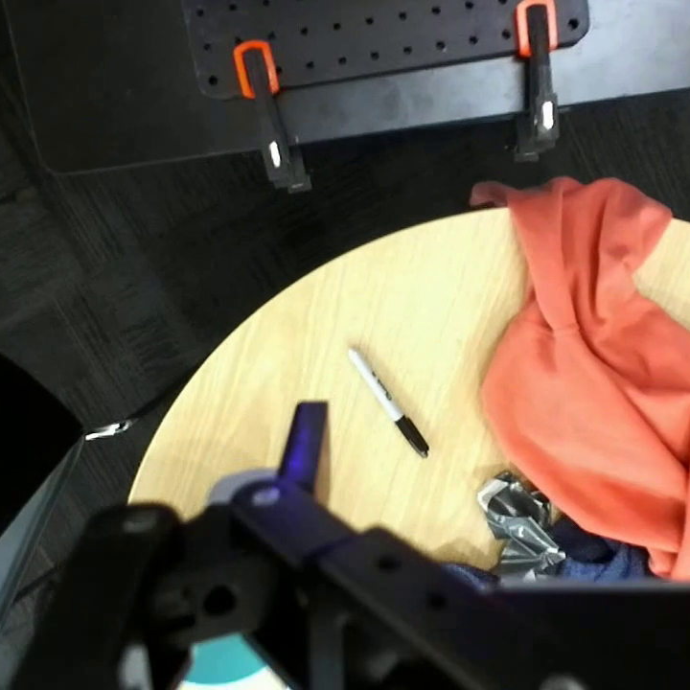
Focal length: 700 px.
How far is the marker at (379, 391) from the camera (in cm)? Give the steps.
Actual size ≈ 13.6 cm
Edges: (348, 350), (427, 454)
Size in pixels = √((427 − 348)² + (454 − 350)²) = 131 px
Depth = focal length × actual size / size in pixels = 700 × 13.6 / 131 = 72.7 cm
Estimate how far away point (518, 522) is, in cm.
71.2
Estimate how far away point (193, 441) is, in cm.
71.0
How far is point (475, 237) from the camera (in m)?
0.68
